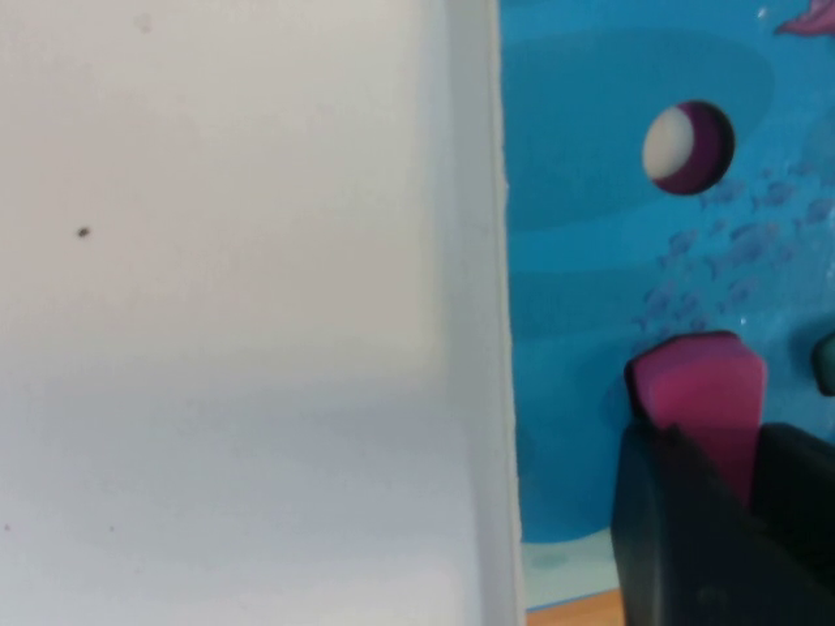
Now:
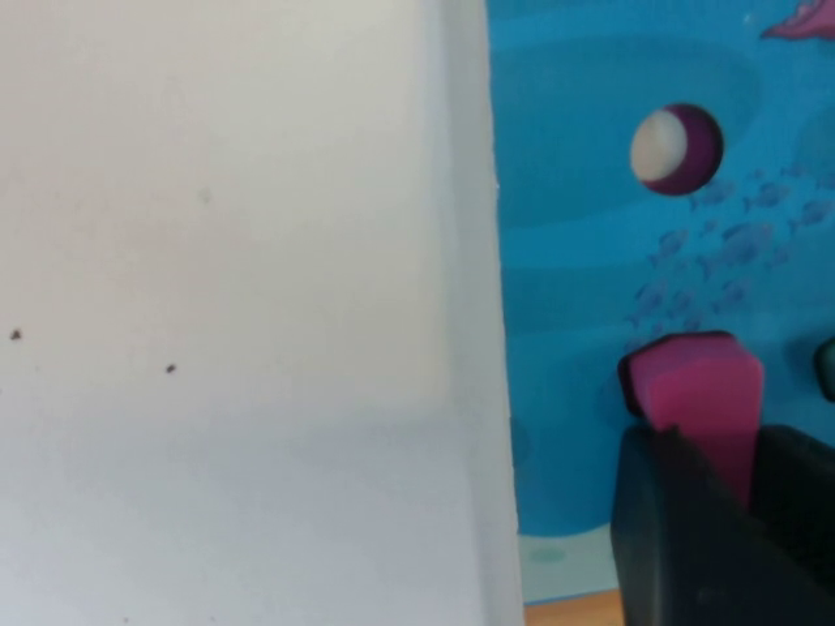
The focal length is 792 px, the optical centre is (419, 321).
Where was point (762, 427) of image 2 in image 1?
moved
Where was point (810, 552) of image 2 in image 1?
on the gripper
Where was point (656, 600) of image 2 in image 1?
on the gripper
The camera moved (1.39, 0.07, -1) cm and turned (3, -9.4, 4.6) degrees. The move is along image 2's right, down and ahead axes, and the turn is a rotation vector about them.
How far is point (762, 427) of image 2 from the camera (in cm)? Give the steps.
Match in image 1: it moved, so can't triangulate
Estimated depth ≈ 11.6 cm
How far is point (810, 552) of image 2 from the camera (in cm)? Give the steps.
Match in image 1: it moves with the camera, so can't triangulate
Estimated depth ≈ 10.1 cm
